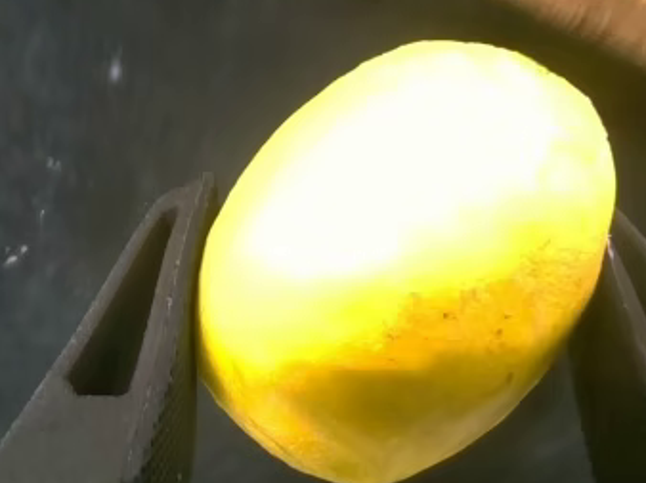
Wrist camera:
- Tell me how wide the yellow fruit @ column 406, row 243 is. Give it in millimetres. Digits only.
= 58
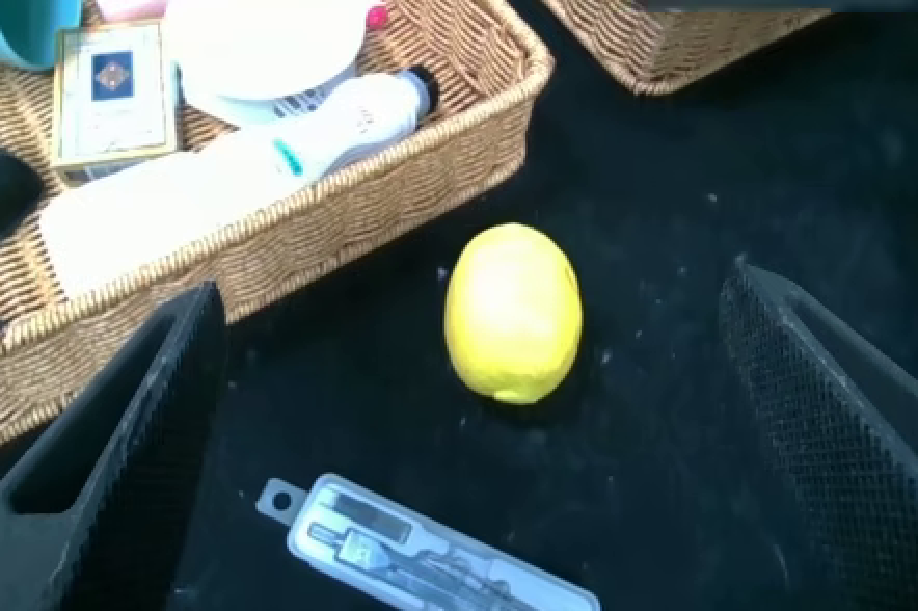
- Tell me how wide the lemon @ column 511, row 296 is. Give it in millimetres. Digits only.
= 57
